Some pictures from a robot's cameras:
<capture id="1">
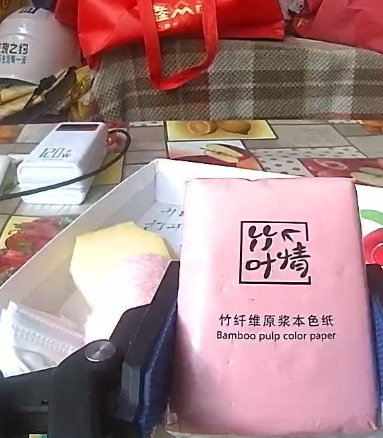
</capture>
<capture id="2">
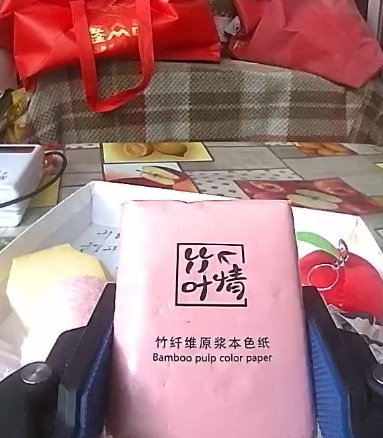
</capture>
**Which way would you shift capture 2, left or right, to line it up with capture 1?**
right

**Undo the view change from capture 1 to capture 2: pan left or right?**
left

